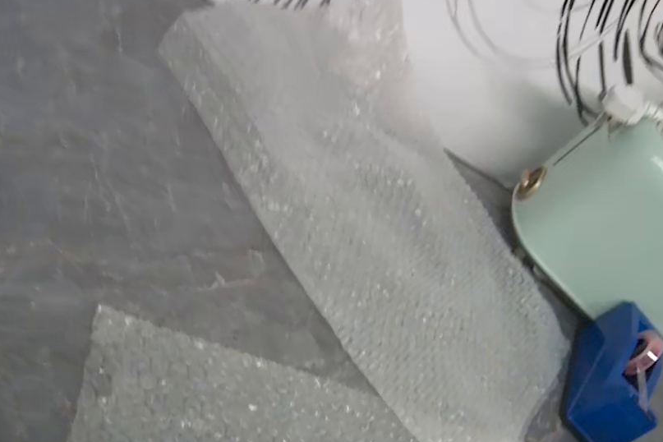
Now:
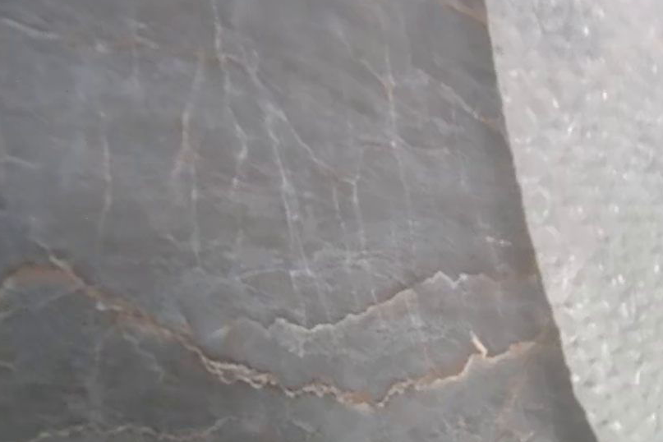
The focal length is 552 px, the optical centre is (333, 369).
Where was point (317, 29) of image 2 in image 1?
[138, 174]
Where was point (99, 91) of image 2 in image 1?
[63, 195]
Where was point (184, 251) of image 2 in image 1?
[93, 238]
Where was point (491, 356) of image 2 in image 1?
[227, 282]
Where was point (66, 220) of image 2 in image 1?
[55, 228]
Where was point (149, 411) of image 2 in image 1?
[85, 280]
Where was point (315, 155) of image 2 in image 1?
[140, 212]
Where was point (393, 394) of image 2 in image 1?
[179, 288]
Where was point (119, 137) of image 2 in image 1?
[70, 207]
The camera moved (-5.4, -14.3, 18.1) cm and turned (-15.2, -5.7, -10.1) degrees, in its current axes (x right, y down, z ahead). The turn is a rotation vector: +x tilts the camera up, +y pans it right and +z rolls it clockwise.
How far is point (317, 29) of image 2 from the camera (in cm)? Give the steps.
In image 1: (138, 174)
Lens distortion: small, but non-square pixels can throw off triangulation
Estimated depth ≈ 11.6 cm
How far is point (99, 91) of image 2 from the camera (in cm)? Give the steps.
In image 1: (63, 195)
Lens distortion: small, but non-square pixels can throw off triangulation
Estimated depth ≈ 9.0 cm
